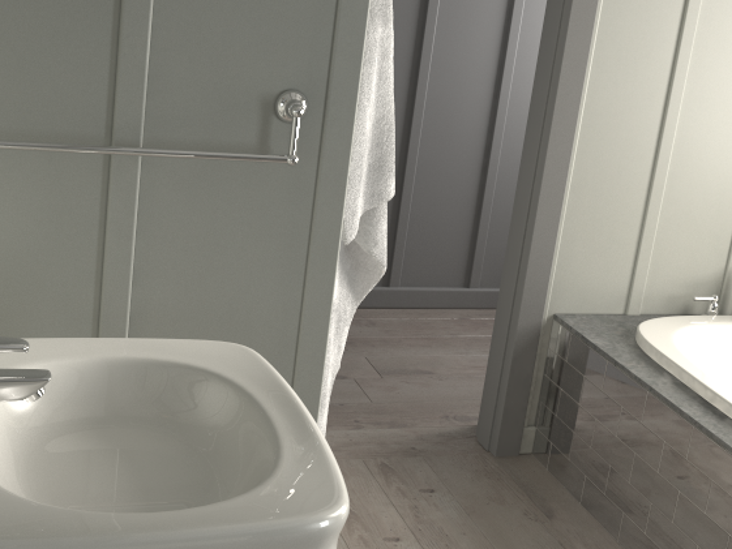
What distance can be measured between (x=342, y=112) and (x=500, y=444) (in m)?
1.83

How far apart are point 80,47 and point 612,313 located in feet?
7.20

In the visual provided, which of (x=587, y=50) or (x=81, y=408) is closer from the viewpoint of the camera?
(x=81, y=408)

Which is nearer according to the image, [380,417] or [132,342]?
[132,342]

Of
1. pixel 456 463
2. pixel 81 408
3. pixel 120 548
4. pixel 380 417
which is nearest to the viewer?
pixel 120 548

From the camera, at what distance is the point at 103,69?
6.01 ft

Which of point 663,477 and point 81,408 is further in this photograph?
point 663,477

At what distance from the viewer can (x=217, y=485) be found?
1495 mm

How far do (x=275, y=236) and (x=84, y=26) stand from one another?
0.48 m

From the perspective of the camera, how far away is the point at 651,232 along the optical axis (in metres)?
3.51

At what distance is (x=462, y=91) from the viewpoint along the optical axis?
4.60 metres

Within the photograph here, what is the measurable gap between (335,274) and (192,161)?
338 mm

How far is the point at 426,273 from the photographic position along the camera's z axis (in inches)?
190

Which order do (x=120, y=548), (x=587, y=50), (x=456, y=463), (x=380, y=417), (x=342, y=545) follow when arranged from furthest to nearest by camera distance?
1. (x=380, y=417)
2. (x=456, y=463)
3. (x=587, y=50)
4. (x=342, y=545)
5. (x=120, y=548)

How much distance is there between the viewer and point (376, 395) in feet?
12.8

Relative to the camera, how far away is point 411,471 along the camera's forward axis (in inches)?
134

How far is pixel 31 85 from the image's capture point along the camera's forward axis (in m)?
1.80

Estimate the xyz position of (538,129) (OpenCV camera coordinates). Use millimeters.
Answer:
(497, -418, 3314)

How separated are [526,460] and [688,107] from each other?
46.4 inches

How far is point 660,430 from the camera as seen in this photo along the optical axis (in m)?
2.98

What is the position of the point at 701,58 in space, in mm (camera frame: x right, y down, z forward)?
(990, -639, 3381)

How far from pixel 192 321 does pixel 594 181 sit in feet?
5.66

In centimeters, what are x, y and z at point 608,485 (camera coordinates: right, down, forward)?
(67, 58, 321)
